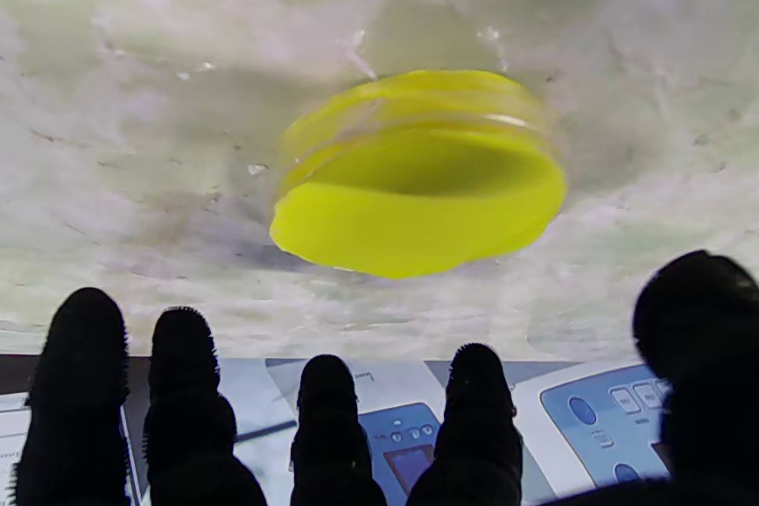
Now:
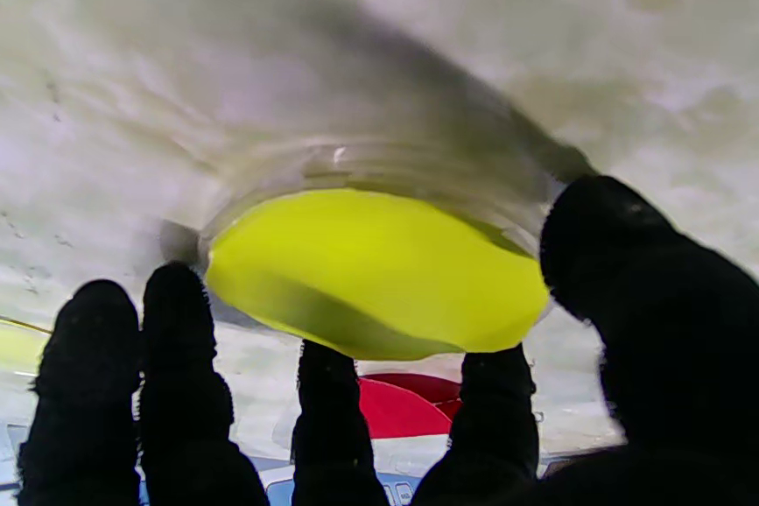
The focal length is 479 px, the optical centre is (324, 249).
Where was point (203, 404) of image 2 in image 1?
on the gripper
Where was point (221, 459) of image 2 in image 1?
on the gripper
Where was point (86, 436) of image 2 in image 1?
on the gripper
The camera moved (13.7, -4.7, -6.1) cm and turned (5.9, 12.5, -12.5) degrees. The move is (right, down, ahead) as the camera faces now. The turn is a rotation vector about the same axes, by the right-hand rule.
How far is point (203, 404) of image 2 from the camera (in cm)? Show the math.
Same point in image 1: it moves with the camera, so can't triangulate
Depth ≈ 11.0 cm
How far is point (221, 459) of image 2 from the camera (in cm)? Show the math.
Same point in image 1: it moves with the camera, so can't triangulate
Depth ≈ 9.9 cm
